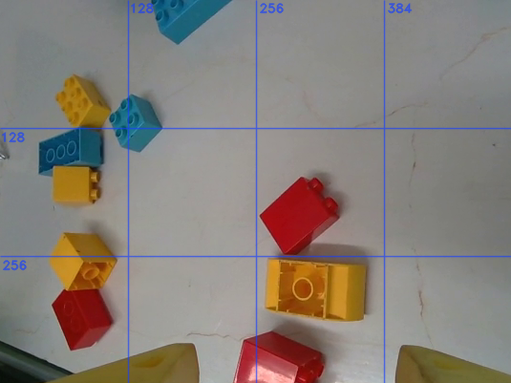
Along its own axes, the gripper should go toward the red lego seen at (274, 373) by 0.5 inches left and 3.7 inches down.
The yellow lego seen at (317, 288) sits 4.8 inches from the gripper's fingertips.
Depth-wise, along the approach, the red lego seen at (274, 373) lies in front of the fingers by 3.2 inches.
